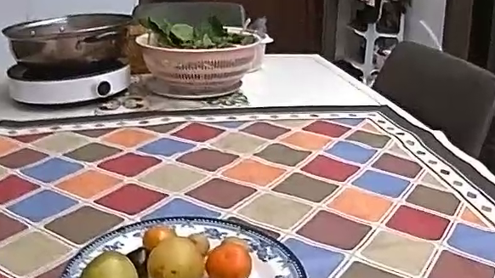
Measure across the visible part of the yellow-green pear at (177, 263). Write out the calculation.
Physical size ~ 4.7 cm
Edge pixels: (148, 260), (203, 266)
Size in the image = sqrt((203 - 148)**2 + (266 - 260)**2) = 55 px
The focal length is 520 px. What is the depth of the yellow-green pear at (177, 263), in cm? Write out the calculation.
Distance = focal length * physical size / size in the image = 520 * 4.7 / 55 = 44.4 cm
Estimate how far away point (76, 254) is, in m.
0.50
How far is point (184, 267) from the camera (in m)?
0.44
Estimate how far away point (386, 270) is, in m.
0.48
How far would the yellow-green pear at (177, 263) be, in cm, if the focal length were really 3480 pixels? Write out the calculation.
Distance = focal length * physical size / size in the image = 3480 * 4.7 / 55 = 297.4 cm
